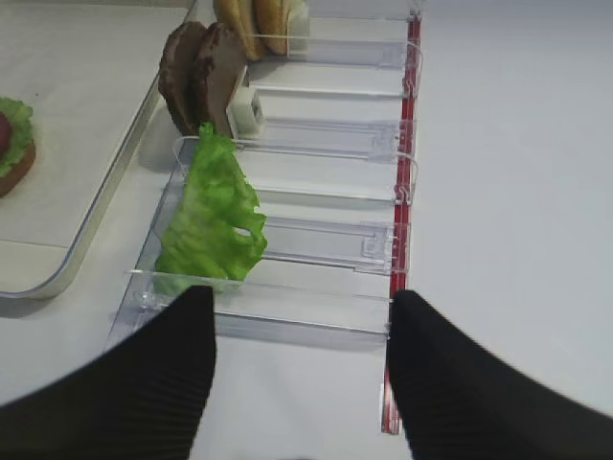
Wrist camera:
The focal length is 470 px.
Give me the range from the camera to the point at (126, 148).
39.6 cm
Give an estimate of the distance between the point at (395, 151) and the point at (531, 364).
18.3 cm
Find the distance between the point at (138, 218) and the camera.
36.0 cm
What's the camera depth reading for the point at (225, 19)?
38.2 cm
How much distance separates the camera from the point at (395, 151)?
38.1 cm
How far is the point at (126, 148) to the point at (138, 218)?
7.3 cm
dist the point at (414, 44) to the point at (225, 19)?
18.4 cm
